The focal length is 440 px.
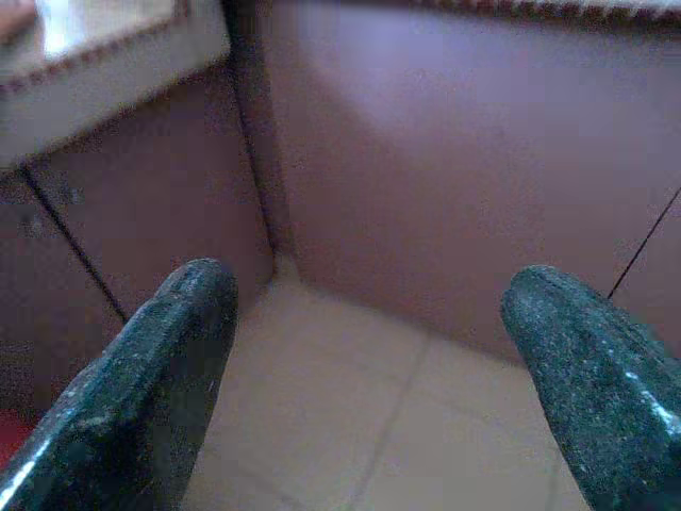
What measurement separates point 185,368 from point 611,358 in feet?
0.222

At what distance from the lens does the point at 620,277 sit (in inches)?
24.26

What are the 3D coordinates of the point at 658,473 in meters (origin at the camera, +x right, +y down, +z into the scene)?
(0.043, 0.030, 0.058)

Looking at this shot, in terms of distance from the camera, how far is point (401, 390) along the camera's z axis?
844 mm

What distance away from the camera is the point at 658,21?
1.311 feet

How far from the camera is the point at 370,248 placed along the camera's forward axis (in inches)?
33.28

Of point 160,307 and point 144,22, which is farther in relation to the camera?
point 144,22

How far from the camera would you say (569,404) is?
7.6 centimetres

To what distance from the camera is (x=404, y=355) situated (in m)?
0.891

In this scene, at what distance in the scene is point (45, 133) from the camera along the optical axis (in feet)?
1.470

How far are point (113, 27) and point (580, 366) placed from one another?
620 mm

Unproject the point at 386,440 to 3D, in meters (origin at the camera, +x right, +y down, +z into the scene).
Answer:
(0.080, 0.351, 0.790)

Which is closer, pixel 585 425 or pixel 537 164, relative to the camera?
pixel 585 425

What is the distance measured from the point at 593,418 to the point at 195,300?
0.071 meters

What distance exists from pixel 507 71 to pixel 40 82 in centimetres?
50.5

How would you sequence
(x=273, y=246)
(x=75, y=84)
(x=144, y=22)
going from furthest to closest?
(x=273, y=246)
(x=144, y=22)
(x=75, y=84)

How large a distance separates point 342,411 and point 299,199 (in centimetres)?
42.4

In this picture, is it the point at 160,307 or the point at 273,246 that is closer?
the point at 160,307

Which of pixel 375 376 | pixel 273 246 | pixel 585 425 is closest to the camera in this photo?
pixel 585 425

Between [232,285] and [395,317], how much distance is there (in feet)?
2.882

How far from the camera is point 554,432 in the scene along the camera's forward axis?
0.263 feet

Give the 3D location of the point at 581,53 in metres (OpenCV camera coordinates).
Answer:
(0.253, -0.210, 0.452)

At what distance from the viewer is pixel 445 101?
0.563 m
